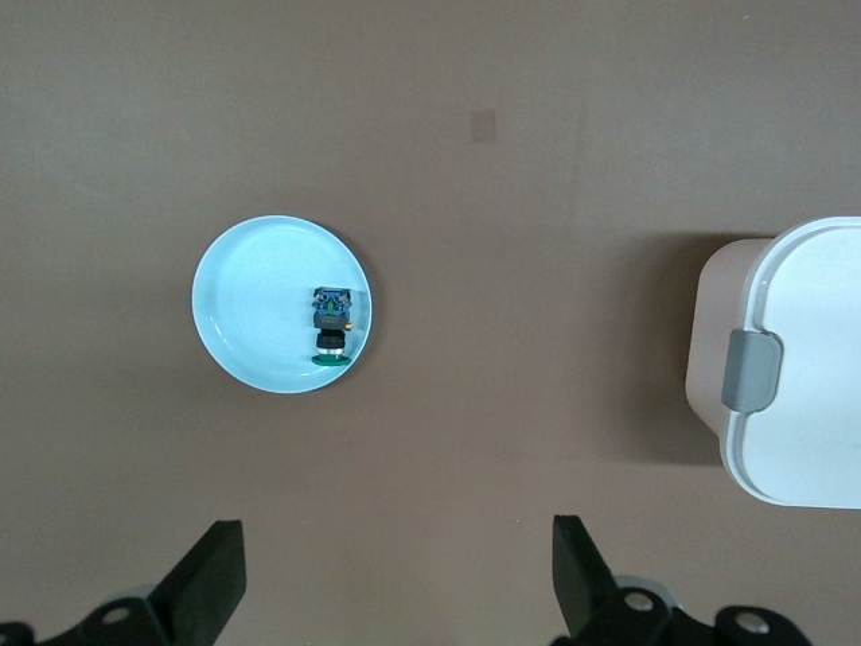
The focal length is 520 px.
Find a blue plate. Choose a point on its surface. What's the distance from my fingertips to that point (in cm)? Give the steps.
Where the fingertips would meet: pixel (402, 526), depth ≈ 16.4 cm
Blue plate: pixel (258, 275), depth ≈ 54.4 cm
Forward = object depth - fingertip depth = 54.4 - 16.4 = 38.0 cm
Right of the fingertips ≈ -17.3 cm
Down from the fingertips ≈ -11.8 cm
Straight-line distance = sqrt(forward^2 + right^2 + down^2) = sqrt(38.0^2 + (-17.3)^2 + (-11.8)^2) = 43.4 cm
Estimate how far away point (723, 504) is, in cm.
59.8
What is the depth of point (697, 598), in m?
0.624
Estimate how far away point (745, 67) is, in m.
0.497
